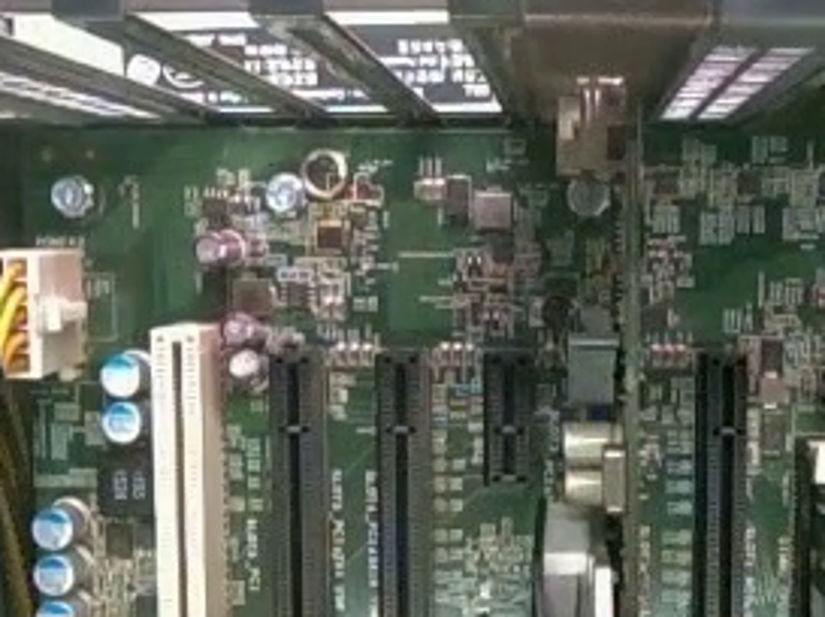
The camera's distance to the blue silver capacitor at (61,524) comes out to 22.9 centimeters.
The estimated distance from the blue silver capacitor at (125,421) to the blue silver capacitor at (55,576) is 3.3 centimeters.
